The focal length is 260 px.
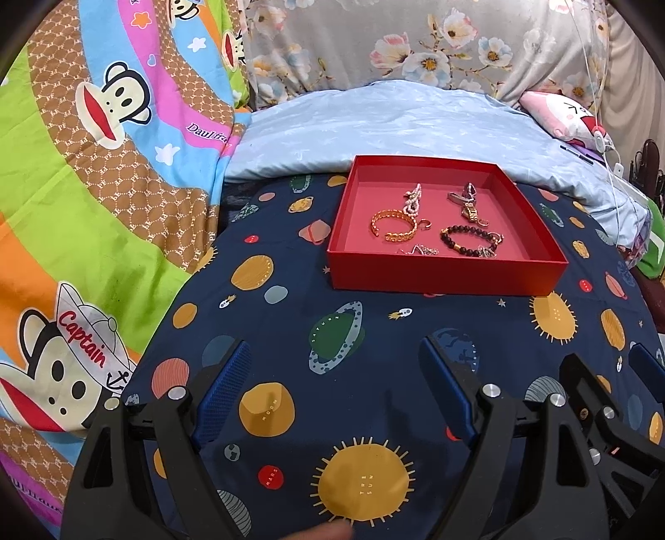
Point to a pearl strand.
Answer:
[412, 200]

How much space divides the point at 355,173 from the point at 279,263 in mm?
194

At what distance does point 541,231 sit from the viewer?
22.0 centimetres

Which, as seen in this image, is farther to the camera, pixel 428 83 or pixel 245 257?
pixel 428 83

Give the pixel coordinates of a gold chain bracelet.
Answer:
[395, 227]

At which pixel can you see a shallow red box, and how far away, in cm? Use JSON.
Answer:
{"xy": [441, 276], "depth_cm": 21.4}

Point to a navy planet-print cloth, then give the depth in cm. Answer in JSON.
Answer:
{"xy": [333, 332], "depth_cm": 21.9}

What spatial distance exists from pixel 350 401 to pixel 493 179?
394 millimetres

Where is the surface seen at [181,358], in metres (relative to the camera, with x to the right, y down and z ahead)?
(-0.150, 0.088, 0.211)

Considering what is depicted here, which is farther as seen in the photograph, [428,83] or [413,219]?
[428,83]

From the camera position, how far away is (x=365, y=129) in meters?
0.523

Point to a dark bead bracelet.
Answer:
(470, 242)

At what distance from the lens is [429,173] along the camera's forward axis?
14.72 inches

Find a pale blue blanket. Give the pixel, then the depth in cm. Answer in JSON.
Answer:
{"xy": [395, 125], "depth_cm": 54.3}

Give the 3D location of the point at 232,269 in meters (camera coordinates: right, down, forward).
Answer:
(-0.123, -0.001, 0.296)

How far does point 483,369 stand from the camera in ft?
0.566

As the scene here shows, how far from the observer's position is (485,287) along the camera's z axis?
0.696ft

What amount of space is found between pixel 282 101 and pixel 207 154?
788mm

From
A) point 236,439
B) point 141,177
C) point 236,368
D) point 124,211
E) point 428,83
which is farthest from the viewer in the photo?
point 428,83

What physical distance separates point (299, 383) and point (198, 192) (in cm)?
36.7

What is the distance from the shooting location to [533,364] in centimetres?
16.2

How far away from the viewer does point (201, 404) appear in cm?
6.6

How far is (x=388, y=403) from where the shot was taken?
0.169m
